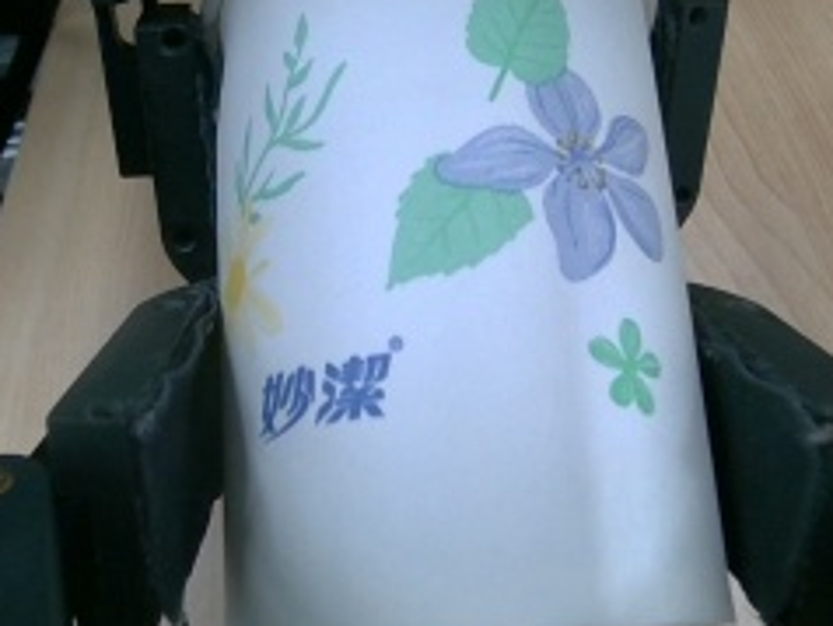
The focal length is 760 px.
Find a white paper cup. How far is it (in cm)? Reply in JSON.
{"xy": [470, 491], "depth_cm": 6.6}
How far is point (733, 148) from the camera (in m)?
0.24
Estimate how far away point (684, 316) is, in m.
0.08
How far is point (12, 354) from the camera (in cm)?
23.4
